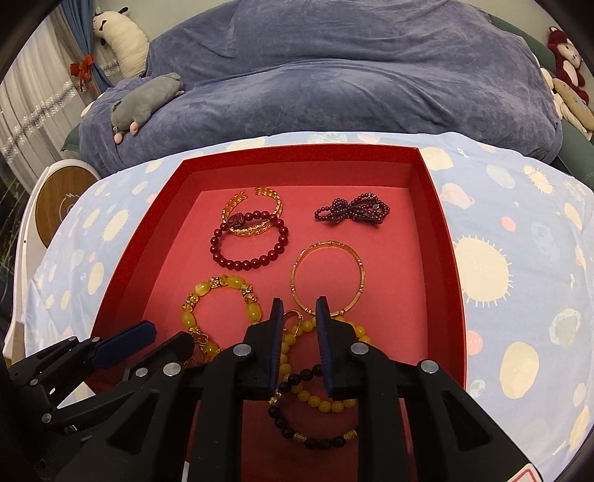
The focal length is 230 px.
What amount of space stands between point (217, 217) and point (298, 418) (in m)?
0.19

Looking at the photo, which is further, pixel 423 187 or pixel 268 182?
pixel 268 182

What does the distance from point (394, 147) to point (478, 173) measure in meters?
0.14

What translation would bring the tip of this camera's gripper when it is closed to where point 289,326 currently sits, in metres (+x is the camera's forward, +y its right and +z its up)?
(0.022, -0.007, -0.016)

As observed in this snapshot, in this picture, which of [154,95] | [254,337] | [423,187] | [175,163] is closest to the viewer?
[254,337]

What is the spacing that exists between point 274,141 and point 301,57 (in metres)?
0.83

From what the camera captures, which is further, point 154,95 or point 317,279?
point 154,95

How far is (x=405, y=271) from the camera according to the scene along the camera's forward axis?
15.8cm

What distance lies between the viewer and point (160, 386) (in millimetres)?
55

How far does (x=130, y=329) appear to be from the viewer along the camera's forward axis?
0.393 ft

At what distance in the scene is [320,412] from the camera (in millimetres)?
114

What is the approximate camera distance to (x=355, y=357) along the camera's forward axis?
68 mm

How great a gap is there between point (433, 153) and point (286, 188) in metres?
0.19

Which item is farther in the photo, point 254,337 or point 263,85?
point 263,85

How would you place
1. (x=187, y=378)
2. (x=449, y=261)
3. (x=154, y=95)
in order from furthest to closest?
(x=154, y=95) → (x=449, y=261) → (x=187, y=378)

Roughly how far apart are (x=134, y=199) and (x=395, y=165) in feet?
1.21

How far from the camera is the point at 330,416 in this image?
0.11 m

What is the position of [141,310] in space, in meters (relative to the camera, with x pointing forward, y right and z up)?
(0.172, -0.145, -0.056)

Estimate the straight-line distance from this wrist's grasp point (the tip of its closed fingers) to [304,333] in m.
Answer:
0.03

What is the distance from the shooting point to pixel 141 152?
0.75 metres

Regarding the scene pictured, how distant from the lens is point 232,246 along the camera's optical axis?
20.0cm

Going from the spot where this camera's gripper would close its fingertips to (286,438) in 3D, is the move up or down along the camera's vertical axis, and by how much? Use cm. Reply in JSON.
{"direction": "down", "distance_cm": 8.1}

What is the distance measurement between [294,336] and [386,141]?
255mm

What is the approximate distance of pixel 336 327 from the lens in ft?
0.29

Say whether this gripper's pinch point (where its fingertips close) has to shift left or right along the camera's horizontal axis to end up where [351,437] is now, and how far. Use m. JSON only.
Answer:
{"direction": "right", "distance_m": 0.030}

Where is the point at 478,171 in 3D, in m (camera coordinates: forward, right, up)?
(0.204, 0.219, 0.095)

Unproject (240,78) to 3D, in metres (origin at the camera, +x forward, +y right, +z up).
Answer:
(0.792, -0.256, 0.759)
